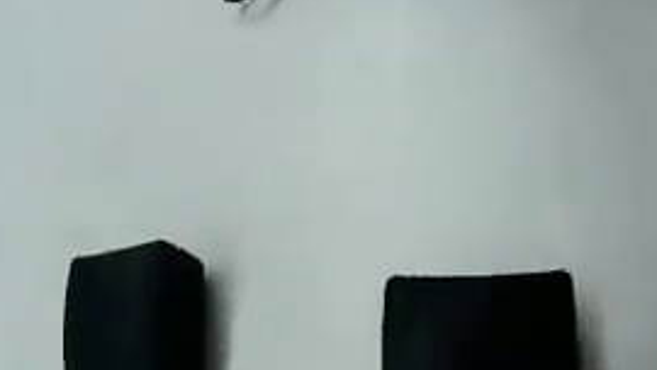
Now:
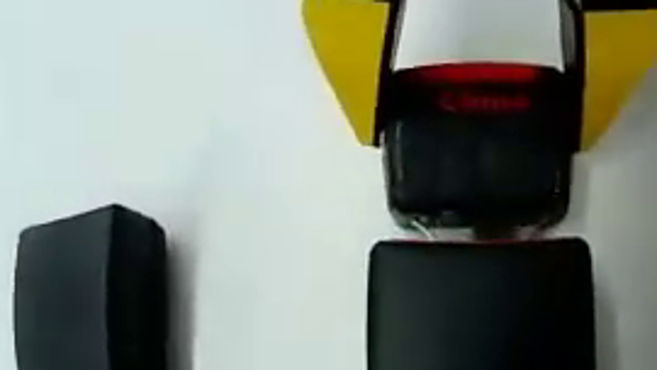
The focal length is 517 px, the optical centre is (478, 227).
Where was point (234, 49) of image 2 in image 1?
[267, 101]
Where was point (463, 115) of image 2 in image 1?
moved
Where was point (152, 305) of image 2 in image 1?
[192, 328]
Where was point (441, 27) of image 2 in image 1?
[452, 78]
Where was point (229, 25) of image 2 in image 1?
[262, 79]
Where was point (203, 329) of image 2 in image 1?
[238, 351]
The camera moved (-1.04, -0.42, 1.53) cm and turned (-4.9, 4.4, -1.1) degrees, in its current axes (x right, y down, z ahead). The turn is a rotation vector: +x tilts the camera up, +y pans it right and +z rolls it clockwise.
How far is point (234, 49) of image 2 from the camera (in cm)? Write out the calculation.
In image 1: (267, 101)
Lens distortion: too large to triangulate
Depth by eye ~ 17.3 cm
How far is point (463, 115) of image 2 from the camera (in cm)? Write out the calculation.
In image 1: it moved, so can't triangulate
Depth by eye ~ 13.0 cm
